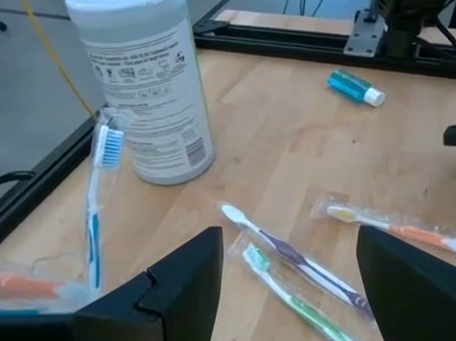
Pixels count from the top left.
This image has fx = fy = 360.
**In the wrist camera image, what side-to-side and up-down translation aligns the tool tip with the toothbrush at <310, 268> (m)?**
About 0.041 m to the right and 0.140 m down.

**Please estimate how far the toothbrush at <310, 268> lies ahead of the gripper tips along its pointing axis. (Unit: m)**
About 0.190 m.

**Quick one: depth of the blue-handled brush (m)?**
Roughly 0.248 m from the viewpoint.

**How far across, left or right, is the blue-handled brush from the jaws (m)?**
Something like 0.110 m to the left.

